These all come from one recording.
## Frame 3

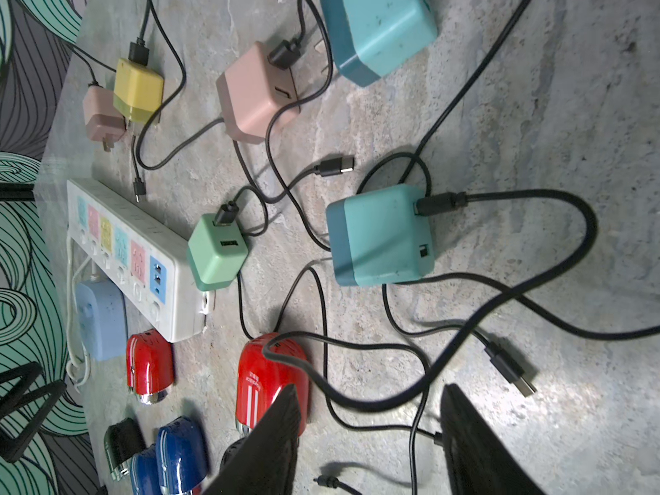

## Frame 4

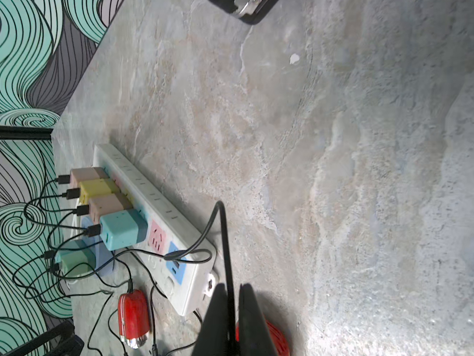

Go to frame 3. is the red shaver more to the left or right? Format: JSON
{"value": "left"}
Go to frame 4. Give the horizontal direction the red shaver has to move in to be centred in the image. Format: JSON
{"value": "right"}
